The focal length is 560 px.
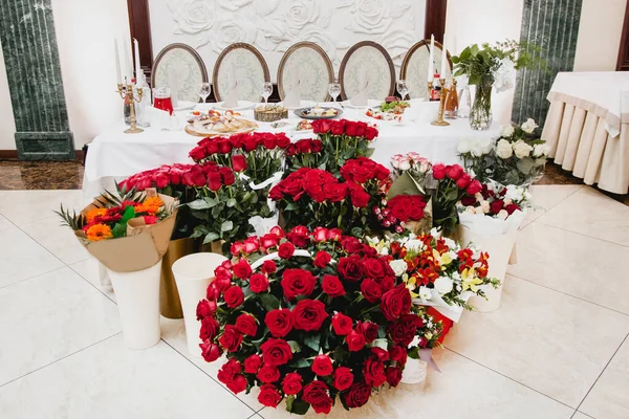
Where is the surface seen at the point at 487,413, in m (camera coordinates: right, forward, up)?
(0.54, 1.72, -0.63)

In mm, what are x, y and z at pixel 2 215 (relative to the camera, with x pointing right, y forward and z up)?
(-1907, 3408, -35)

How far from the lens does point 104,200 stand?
6.71ft

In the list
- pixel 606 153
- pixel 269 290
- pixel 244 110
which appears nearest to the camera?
pixel 269 290

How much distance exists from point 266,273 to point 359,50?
8.06 feet

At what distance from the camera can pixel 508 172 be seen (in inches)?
94.4

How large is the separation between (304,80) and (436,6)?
1.35 m

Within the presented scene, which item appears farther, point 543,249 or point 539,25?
point 539,25

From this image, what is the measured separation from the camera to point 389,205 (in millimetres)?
2025

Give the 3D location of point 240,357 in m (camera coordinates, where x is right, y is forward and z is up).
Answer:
(-0.20, 1.52, -0.41)

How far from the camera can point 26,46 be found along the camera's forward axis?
4.30 metres

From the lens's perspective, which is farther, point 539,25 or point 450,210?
point 539,25

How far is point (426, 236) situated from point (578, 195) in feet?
7.59

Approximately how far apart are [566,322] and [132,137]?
195 cm

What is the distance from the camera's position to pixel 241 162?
6.72 feet

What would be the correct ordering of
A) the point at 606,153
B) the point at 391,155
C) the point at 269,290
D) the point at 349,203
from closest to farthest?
the point at 269,290 → the point at 349,203 → the point at 391,155 → the point at 606,153

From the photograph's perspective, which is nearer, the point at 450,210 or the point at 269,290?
the point at 269,290

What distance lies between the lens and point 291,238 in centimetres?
174

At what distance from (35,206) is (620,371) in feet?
10.9

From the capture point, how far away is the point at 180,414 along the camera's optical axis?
1.72 meters

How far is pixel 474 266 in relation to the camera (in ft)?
5.88

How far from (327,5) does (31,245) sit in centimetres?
269

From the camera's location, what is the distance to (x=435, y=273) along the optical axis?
5.69 ft
